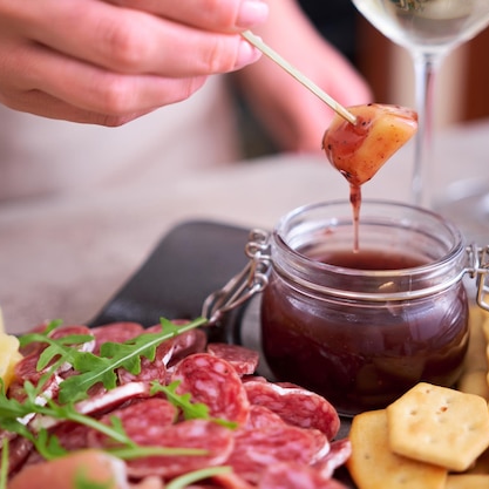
- object length the food piece on toothpick at pixel (367, 138): 36 mm.
- width across the food piece on toothpick at pixel (367, 138): 24 mm.
- distance camera to the cracker with seeds at pixel (440, 426): 424 mm.
